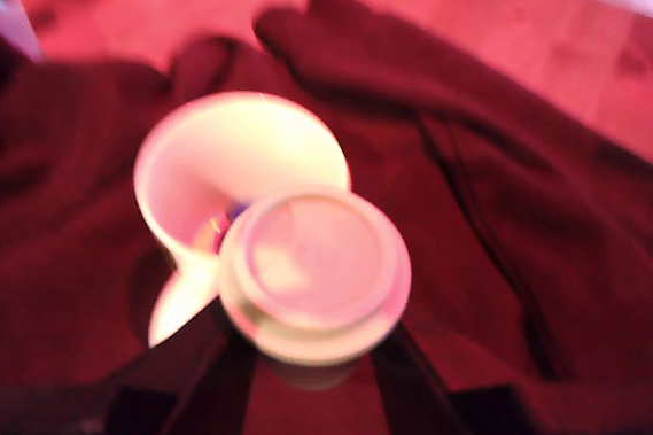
- the cup seen at (315, 273) z-depth: 9.5 cm.
- true width of the cup seen at (315, 273): 3.5 cm.
